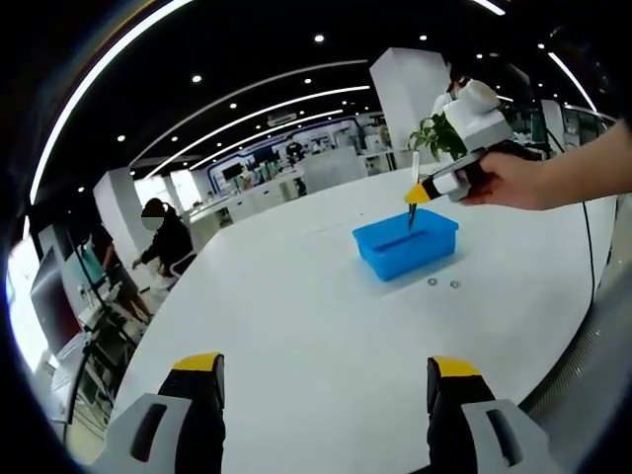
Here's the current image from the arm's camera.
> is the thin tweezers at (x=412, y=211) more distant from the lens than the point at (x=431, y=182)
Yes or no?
yes
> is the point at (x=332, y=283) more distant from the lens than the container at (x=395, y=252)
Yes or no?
yes
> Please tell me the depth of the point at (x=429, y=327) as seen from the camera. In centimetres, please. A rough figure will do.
23
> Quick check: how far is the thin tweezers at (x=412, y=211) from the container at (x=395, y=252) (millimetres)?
68
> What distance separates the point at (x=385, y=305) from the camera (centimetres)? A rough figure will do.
28
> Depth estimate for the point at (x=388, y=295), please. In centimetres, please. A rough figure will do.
30
